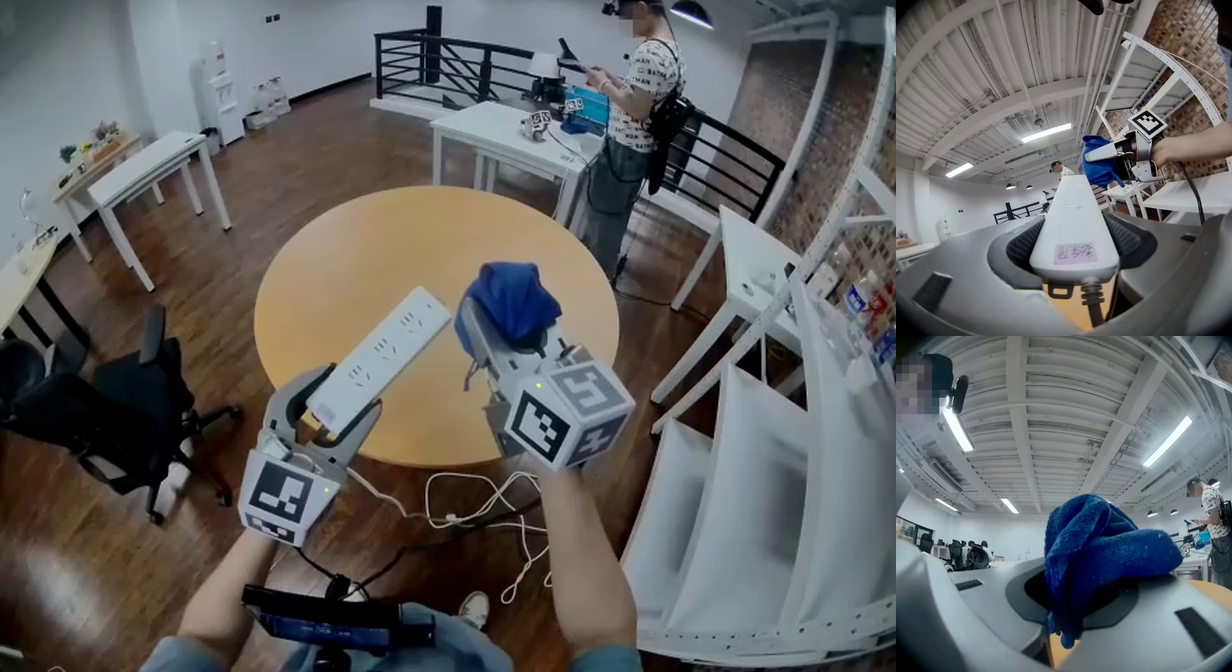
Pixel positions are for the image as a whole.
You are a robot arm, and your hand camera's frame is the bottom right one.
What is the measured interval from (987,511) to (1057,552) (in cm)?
499.0

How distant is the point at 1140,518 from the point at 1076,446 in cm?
449.1

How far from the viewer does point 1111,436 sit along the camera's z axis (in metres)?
1.347

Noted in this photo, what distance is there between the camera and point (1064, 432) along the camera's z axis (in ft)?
4.820

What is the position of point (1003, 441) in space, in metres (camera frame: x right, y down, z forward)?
(-1.155, -1.160, 1.562)

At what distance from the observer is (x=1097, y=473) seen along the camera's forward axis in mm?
2039

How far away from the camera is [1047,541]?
8.0cm

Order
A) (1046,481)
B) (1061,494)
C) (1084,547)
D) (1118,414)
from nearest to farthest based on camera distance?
(1084,547), (1118,414), (1046,481), (1061,494)

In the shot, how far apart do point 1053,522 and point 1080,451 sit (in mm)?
2091

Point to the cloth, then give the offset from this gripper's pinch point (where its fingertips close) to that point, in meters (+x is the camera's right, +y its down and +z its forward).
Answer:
(1095, 552), offset (0.017, -0.016, -0.041)

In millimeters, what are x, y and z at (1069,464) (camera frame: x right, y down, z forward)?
(116, -907, 2169)

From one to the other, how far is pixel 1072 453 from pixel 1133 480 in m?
2.224

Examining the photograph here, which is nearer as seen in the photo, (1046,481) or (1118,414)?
(1118,414)

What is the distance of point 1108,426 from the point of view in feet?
4.339

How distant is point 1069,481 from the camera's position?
9.085ft

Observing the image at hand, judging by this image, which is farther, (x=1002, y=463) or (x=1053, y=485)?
(x=1053, y=485)

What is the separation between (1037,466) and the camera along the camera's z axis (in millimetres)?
2195

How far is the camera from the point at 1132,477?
100.48 inches
